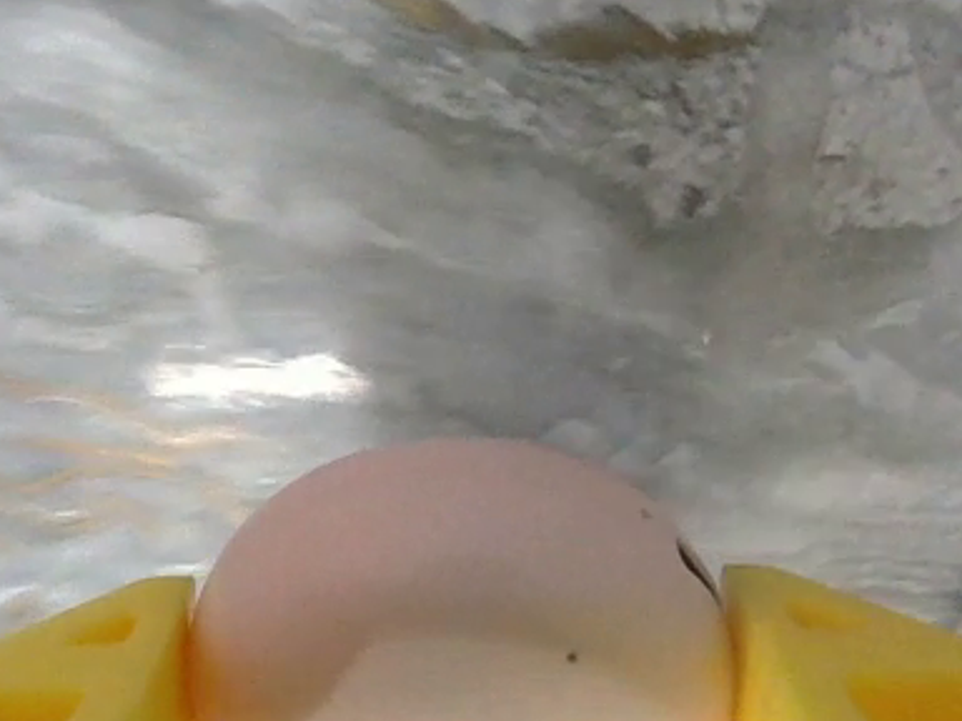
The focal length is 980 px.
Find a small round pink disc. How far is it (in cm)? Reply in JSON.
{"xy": [459, 644], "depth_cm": 7.5}
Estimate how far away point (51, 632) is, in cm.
8.0
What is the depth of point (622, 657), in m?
0.076
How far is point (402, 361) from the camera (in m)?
0.110
